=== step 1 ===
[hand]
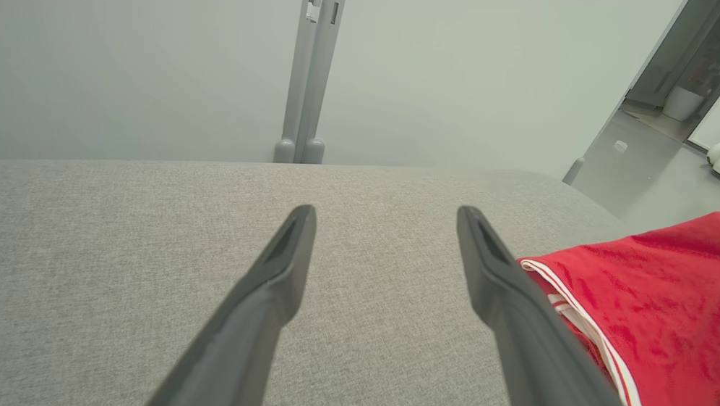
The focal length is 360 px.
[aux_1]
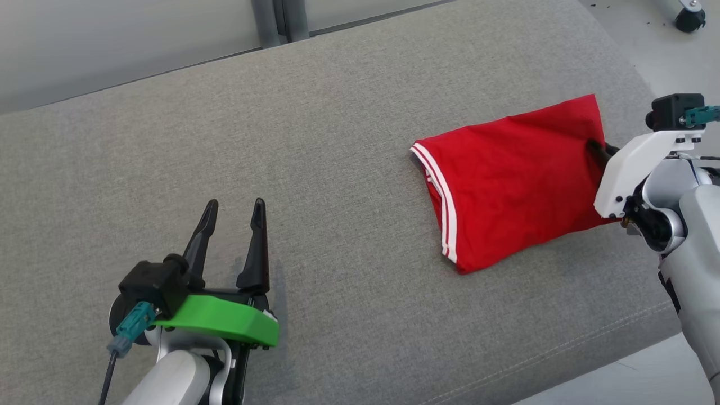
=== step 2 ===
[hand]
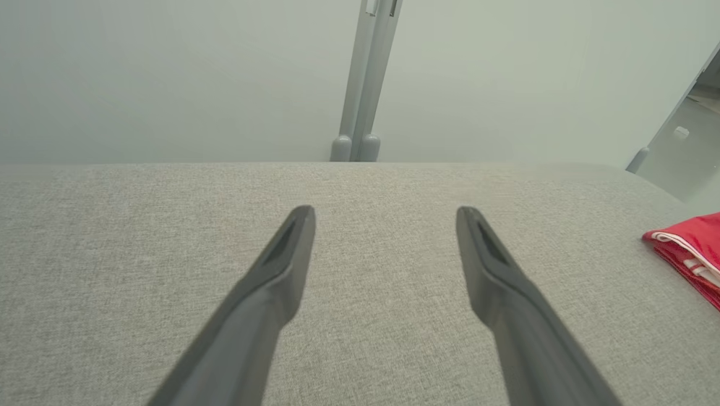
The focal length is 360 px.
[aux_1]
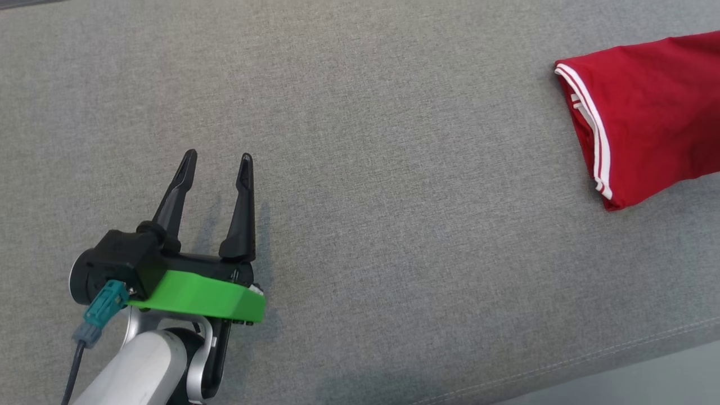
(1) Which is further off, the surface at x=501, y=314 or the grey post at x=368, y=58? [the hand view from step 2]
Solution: the grey post at x=368, y=58
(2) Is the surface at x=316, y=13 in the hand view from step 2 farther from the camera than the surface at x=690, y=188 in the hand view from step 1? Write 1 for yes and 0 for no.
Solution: 0
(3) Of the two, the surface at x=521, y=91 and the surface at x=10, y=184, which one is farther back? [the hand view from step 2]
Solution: the surface at x=521, y=91
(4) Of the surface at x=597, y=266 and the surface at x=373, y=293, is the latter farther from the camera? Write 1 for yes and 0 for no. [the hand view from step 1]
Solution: 0
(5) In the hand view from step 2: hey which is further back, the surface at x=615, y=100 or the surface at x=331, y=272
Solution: the surface at x=615, y=100
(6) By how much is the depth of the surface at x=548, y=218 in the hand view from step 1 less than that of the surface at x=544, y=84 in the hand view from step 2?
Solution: 33.4 centimeters
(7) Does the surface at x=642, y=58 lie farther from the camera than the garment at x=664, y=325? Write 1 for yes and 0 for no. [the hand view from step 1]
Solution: 1
